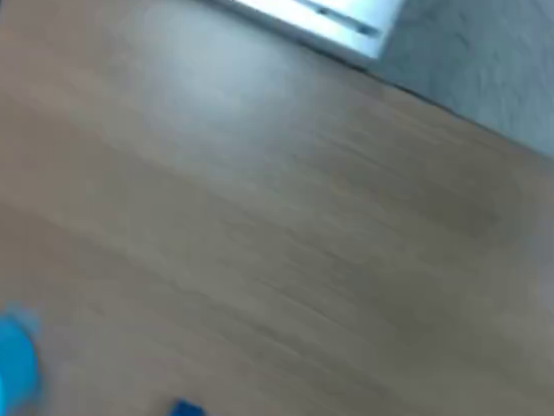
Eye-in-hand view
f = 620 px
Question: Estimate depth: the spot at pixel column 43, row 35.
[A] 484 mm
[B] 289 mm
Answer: A

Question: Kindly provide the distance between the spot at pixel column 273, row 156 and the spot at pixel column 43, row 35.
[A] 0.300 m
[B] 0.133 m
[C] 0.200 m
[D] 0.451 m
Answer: C

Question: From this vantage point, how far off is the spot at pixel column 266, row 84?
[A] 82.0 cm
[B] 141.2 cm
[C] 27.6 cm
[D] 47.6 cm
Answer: D

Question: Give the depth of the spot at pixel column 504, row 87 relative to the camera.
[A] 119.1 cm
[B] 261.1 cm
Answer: A

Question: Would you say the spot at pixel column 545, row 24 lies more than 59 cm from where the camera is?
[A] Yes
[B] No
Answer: A

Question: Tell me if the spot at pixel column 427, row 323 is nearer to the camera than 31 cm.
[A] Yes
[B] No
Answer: B

